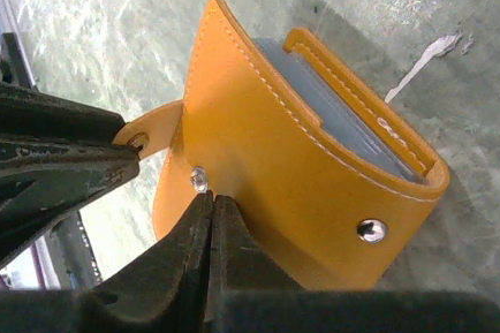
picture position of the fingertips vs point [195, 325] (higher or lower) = higher
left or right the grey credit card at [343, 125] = right
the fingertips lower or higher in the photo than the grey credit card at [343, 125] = lower
